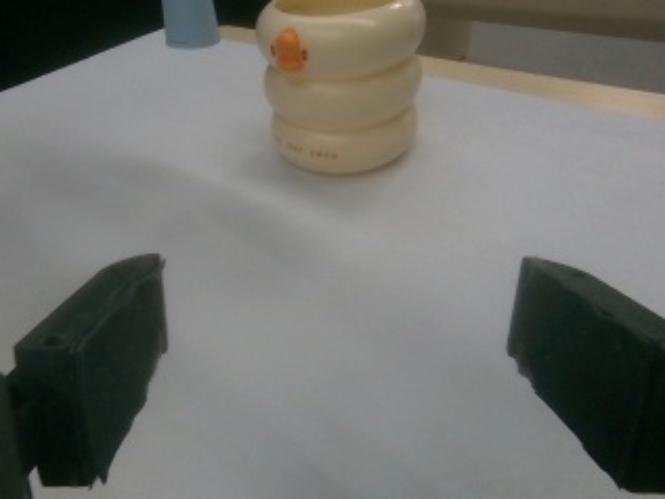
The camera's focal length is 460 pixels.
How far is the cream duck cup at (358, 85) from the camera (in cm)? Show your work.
True size ≈ 9.7 cm
Edge pixels: (265, 85), (418, 85)
Size in pixels = 418 - 265 = 153 px
Distance from the camera = focal length * true size / size in pixels = 460 * 9.7 / 153 = 29.2 cm
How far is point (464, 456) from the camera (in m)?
0.166
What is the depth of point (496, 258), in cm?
23.8
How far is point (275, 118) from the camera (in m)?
0.311
